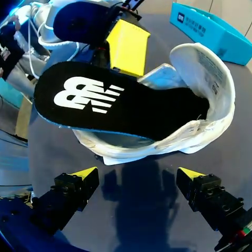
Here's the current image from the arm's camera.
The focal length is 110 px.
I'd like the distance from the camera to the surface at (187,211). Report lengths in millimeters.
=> about 142 mm
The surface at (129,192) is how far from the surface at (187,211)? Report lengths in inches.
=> about 5.0 in
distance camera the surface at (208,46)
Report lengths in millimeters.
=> about 226 mm
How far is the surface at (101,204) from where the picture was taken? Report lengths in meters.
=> about 0.170 m
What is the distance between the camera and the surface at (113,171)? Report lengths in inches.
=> about 7.4 in
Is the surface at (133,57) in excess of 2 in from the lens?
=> yes
